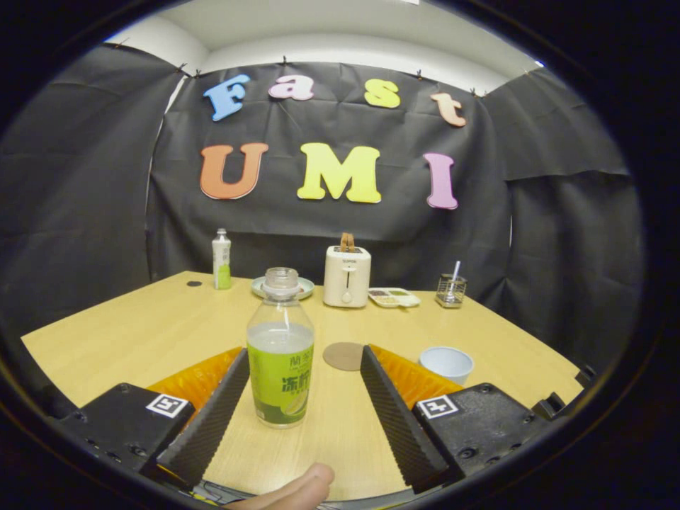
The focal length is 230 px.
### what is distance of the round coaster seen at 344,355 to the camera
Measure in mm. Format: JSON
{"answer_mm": 346}

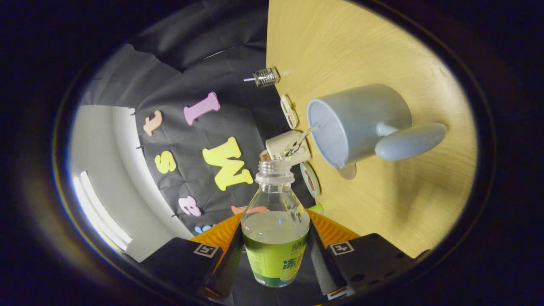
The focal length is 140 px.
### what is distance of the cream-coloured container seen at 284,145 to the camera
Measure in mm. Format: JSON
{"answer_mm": 476}

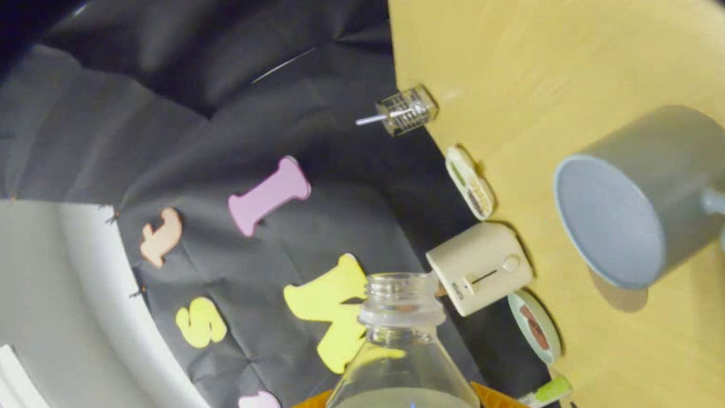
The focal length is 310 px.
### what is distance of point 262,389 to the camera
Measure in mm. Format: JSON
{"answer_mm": 863}

